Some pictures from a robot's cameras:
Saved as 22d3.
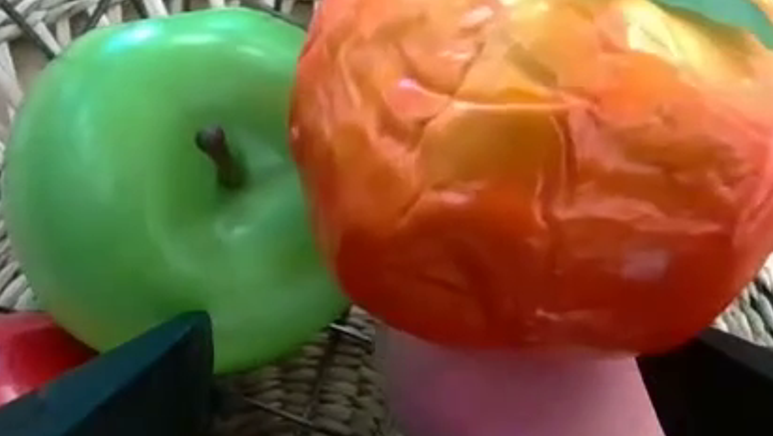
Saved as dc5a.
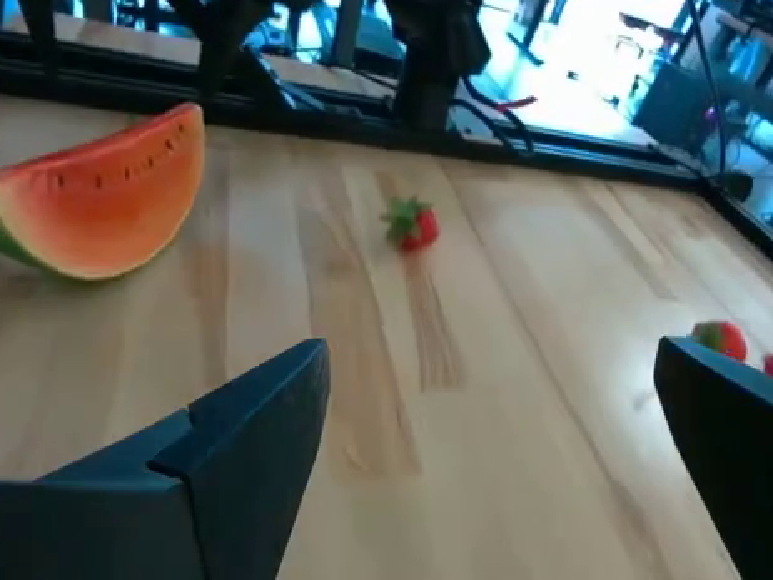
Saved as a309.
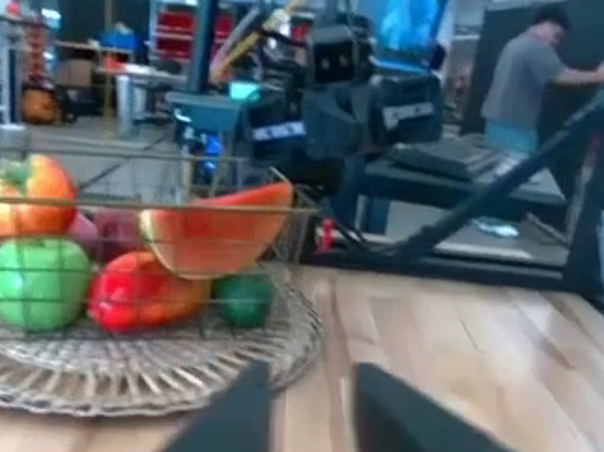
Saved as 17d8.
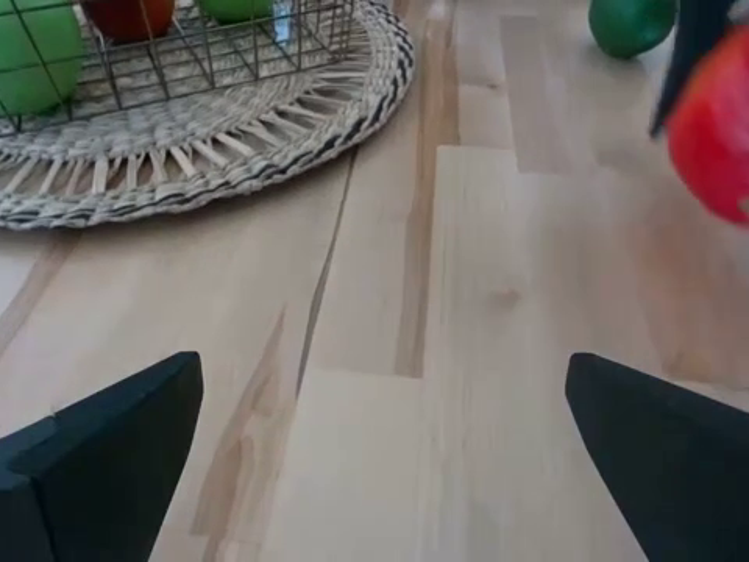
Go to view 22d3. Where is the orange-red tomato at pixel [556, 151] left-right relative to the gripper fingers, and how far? 0.9 centimeters to the right.
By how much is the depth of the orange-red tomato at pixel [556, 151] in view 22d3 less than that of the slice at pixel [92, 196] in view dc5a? 18.7 centimeters.
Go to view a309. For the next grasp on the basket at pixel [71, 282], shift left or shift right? Left.
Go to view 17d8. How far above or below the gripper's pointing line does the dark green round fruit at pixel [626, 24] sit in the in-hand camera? 10.6 centimeters up.
